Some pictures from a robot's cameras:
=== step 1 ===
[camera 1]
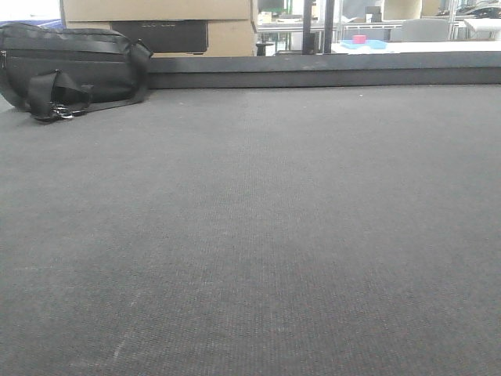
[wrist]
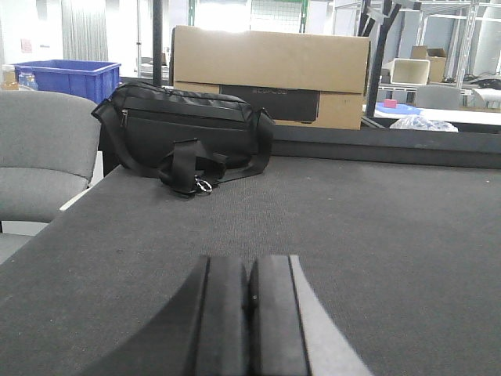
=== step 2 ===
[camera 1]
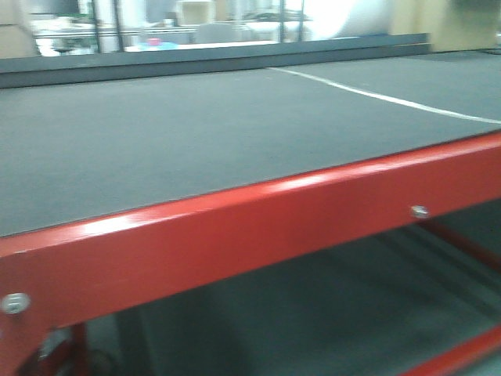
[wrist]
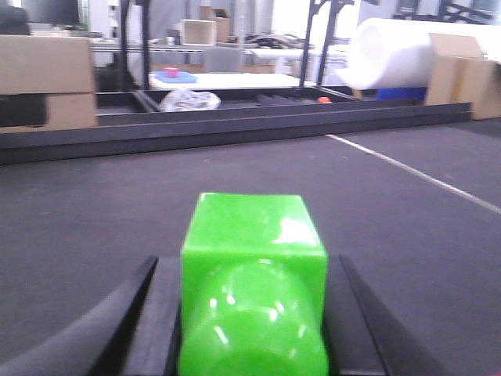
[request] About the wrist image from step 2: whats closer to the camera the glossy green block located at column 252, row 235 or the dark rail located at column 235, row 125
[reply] the glossy green block
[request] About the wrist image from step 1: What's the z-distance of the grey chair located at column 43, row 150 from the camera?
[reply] 115 centimetres
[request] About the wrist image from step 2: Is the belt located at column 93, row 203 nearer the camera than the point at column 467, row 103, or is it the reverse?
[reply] the belt located at column 93, row 203
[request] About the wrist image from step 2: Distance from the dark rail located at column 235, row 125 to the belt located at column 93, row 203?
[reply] 52 centimetres
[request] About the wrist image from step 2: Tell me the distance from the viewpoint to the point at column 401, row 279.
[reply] 59 centimetres
